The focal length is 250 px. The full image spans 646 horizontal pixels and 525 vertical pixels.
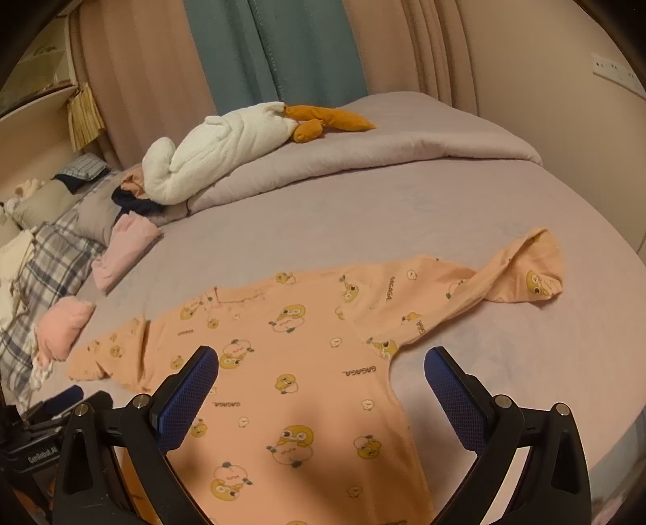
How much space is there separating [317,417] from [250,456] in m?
0.082

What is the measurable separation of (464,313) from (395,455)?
0.575 feet

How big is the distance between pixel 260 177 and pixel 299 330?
47.6 cm

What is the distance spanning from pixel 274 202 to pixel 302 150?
0.172 meters

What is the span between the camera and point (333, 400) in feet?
0.737

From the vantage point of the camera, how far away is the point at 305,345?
0.914ft

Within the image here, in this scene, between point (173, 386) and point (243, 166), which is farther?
point (243, 166)

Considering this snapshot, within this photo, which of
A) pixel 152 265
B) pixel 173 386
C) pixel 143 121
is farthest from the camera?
pixel 143 121

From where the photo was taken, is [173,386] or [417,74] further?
[417,74]

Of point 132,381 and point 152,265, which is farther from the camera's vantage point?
point 152,265

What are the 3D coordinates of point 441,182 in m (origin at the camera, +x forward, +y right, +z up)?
(0.478, 0.260, 0.212)

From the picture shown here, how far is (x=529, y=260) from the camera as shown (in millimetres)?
216

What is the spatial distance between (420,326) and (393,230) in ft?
0.684

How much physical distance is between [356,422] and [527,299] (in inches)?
9.64

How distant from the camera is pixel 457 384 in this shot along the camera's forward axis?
79 millimetres

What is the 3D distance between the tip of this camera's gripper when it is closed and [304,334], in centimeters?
16.5

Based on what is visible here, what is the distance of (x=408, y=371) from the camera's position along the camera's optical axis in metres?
0.229

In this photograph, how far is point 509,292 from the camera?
24.2 centimetres

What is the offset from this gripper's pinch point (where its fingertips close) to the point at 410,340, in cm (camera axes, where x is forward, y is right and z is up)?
(9.6, 8.3, -2.3)

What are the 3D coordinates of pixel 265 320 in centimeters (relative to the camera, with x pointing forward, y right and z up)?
(32.0, -7.6, -5.6)

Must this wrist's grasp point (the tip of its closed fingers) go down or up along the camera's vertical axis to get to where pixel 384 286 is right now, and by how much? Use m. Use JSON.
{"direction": "up", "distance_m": 0.027}

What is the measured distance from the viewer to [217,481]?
17.4cm

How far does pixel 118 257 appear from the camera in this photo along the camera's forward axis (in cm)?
51.8

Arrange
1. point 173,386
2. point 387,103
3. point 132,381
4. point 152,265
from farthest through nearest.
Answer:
point 387,103, point 152,265, point 132,381, point 173,386

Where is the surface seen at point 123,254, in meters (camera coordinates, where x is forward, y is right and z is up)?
(0.524, -0.547, 0.066)

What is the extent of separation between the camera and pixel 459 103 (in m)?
1.035

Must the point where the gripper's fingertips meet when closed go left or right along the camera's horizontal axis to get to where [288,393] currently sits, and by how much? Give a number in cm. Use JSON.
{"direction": "left", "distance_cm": 3.8}
